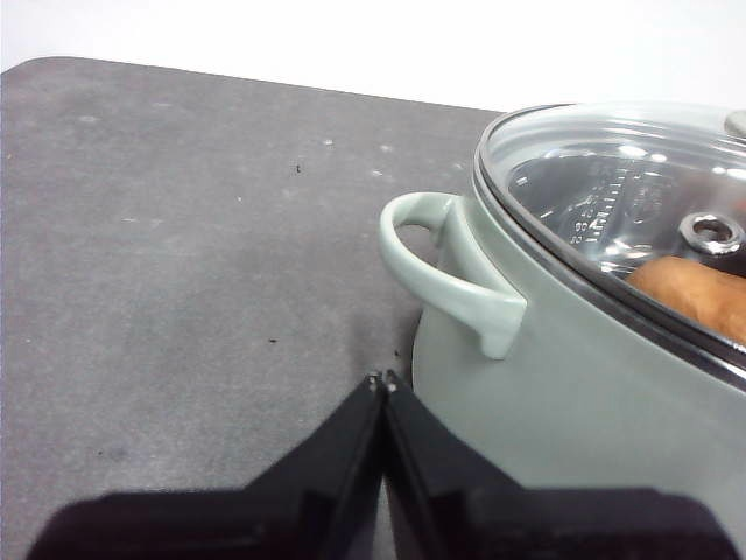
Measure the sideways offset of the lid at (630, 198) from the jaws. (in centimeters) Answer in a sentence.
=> To be in line with the lid at (630, 198), the fingertips should slide 14.1 cm to the right.
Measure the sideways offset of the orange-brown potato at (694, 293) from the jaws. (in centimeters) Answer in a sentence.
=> To be in line with the orange-brown potato at (694, 293), the fingertips should slide 13.7 cm to the right.
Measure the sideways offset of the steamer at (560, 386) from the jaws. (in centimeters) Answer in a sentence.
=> To be in line with the steamer at (560, 386), the fingertips should slide 5.5 cm to the right.
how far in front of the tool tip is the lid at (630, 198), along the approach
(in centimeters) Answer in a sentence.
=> The gripper's remaining advance to be level with the lid at (630, 198) is 18.4 cm.
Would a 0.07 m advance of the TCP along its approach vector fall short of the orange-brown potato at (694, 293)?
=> Yes.
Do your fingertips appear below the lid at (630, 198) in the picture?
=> Yes.
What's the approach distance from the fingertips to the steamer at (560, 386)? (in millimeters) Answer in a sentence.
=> The approach depth from the fingertips to the steamer at (560, 386) is about 27 mm.
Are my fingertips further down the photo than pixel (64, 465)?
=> No.
